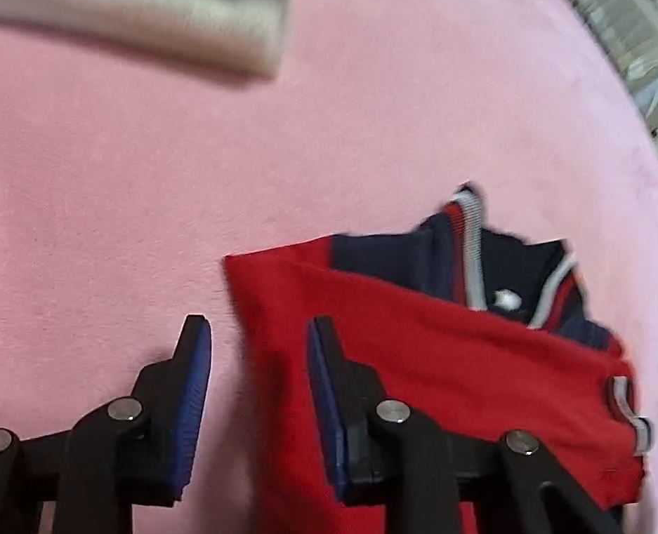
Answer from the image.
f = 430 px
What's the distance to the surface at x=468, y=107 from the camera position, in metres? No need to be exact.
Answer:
0.32 m
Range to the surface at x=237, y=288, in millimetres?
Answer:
162 mm
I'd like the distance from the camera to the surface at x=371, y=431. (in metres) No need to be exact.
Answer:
0.08 m
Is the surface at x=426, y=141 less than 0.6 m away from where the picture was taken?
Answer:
Yep
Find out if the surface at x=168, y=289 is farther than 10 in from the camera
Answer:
Nope
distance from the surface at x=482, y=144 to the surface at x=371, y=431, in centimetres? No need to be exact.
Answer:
27 cm
